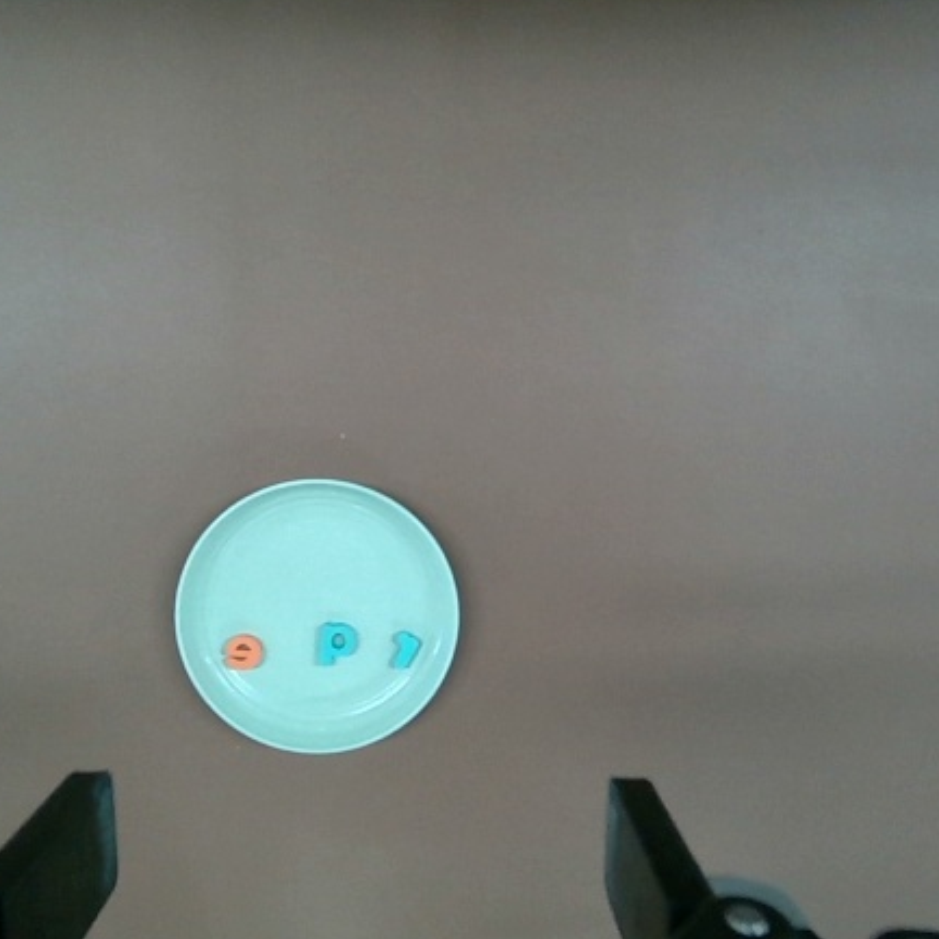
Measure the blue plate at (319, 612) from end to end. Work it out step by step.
Physical size ≈ 20.2 cm
Endpoints: (176, 615), (458, 615)
Size in pixels = 458 - 176 = 282 px
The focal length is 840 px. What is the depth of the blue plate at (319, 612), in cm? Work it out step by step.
Depth = focal length · physical size / size in pixels = 840 · 20.2 / 282 = 60.2 cm
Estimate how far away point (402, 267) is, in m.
0.59
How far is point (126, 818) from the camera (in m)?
0.63
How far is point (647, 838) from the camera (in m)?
0.12
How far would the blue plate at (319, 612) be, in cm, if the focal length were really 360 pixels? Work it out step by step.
Depth = focal length · physical size / size in pixels = 360 · 20.2 / 282 = 25.8 cm
